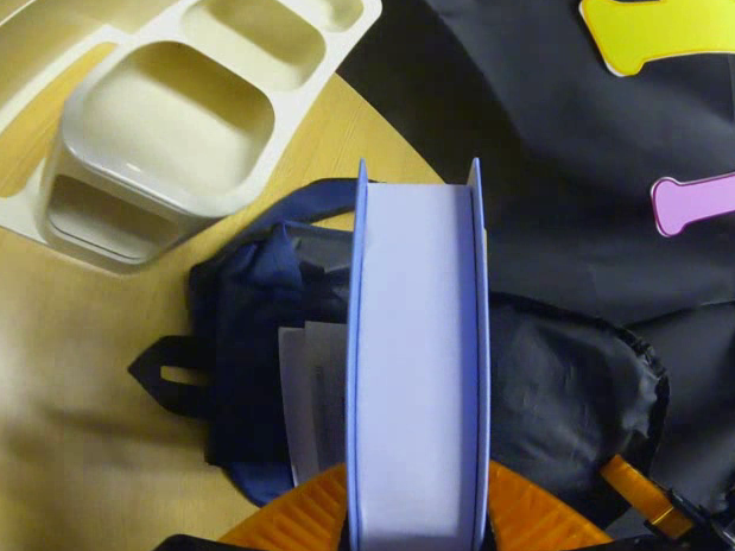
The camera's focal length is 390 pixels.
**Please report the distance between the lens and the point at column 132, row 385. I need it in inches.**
About 8.6 inches.

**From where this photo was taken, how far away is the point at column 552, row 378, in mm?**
I'd say 277 millimetres.

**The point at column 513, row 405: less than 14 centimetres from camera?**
no

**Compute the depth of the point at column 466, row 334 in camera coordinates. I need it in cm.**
9.9 centimetres or so.

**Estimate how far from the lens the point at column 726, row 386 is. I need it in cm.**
The camera is 57.4 centimetres from the point at column 726, row 386.

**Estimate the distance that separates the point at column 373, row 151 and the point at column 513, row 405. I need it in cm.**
roughly 40.9 centimetres

